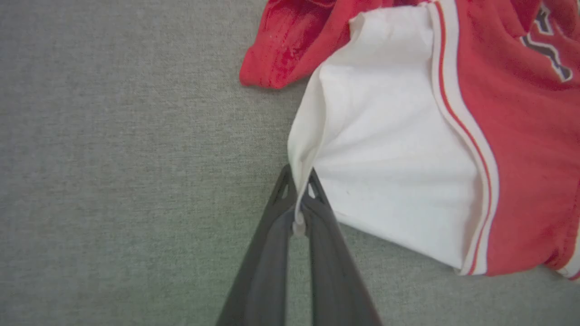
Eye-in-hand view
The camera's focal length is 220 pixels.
### Calculate the distance from the grey padded table at (113, 159) to the spot at pixel (464, 132). Roughly is fine.
approx. 0.20m

### Under 0.2m from the camera, the grey padded table at (113, 159)? Return a boolean.
true

### What's the camera depth reading for the spot at pixel (452, 34)? Roughly is fine.
approx. 0.13m

### Distance of the spot at pixel (505, 44) from the lens? Roughly is fine.
approx. 0.13m

### The spot at pixel (464, 132) is how far from the camera? Roughly is fine.
approx. 0.13m

